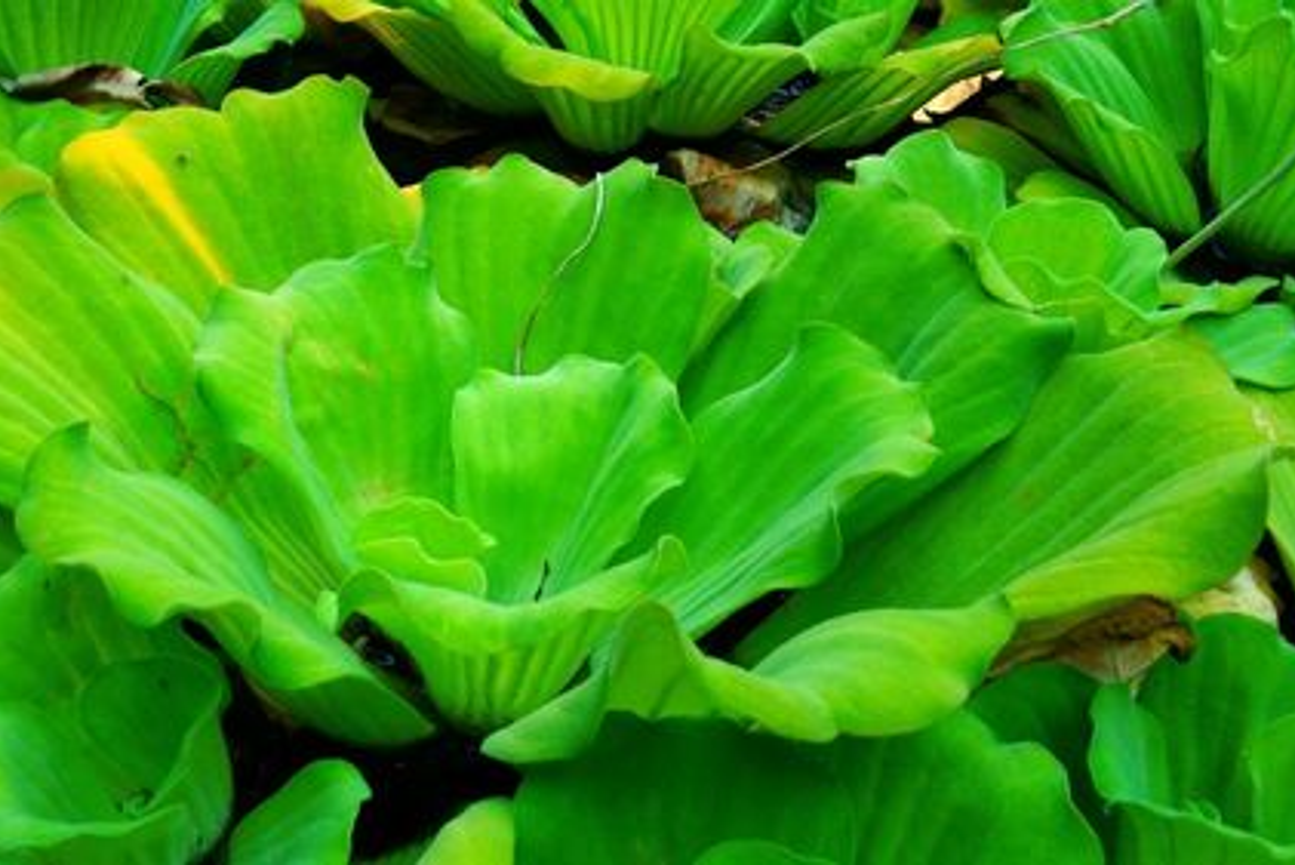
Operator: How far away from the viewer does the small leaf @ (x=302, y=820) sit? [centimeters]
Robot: ~46 cm.
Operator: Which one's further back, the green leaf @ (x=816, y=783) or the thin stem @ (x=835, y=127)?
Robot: The thin stem.
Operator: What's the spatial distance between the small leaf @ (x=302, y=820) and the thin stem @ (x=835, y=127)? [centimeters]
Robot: ~29 cm.
